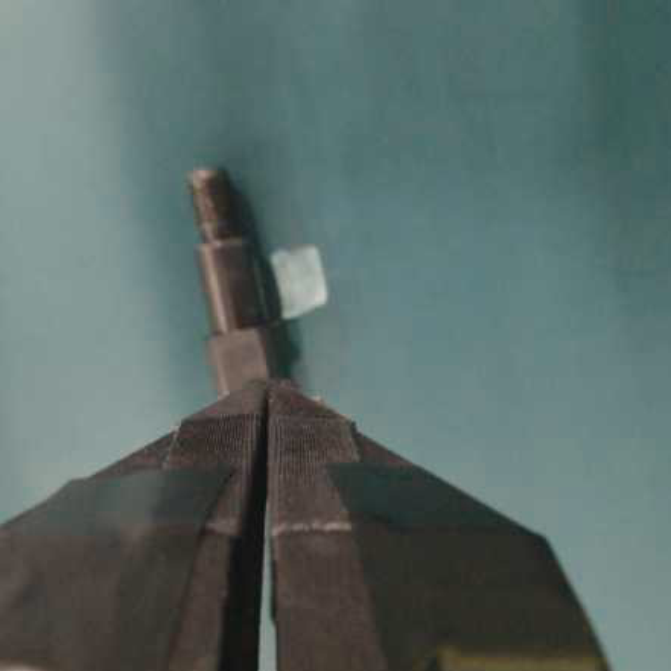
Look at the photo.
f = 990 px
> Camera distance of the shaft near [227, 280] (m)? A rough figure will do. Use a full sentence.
The shaft near [227, 280] sits 0.24 m from the camera.
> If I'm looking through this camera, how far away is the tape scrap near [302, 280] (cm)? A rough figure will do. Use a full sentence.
The distance from the camera to the tape scrap near [302, 280] is 25 cm.
